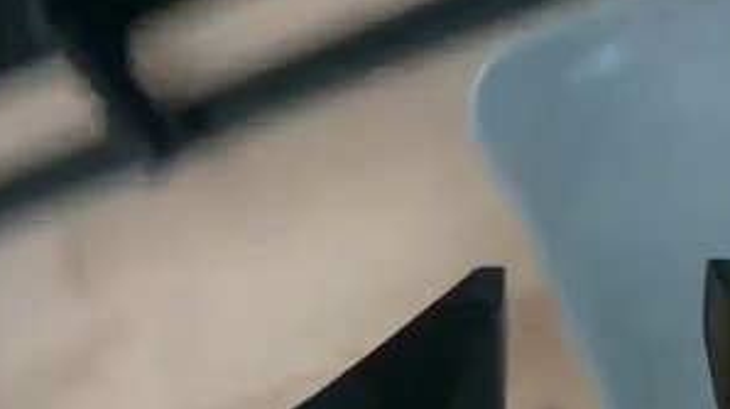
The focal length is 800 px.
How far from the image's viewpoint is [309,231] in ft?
1.016

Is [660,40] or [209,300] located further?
[209,300]

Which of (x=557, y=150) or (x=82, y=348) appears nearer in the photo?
(x=557, y=150)

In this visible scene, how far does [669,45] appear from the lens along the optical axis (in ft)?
0.878

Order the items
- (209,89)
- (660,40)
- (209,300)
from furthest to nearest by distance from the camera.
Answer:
(209,300)
(209,89)
(660,40)

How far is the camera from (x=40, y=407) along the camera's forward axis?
346mm

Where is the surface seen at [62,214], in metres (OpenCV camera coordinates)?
(-0.112, 0.003, 0.332)

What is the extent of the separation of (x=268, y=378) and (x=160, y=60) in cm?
12.5

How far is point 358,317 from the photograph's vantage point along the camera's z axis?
31.0 centimetres

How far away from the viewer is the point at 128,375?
0.335 metres

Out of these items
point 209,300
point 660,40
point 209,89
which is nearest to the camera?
point 660,40

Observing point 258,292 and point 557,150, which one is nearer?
point 557,150

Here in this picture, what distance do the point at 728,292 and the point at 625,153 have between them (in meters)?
0.196

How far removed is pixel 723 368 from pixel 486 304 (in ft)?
0.100

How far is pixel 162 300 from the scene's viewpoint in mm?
327

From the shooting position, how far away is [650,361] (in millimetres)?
287

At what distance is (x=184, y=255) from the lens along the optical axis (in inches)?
12.70

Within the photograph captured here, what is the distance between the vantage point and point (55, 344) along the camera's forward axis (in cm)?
34.0

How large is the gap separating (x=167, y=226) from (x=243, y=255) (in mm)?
31

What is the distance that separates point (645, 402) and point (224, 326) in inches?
6.43

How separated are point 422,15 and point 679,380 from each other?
0.165m

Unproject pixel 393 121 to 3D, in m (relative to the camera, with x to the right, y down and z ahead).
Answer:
(0.011, -0.031, 0.296)

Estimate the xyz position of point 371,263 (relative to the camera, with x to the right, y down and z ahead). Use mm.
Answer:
(4, 22, 306)
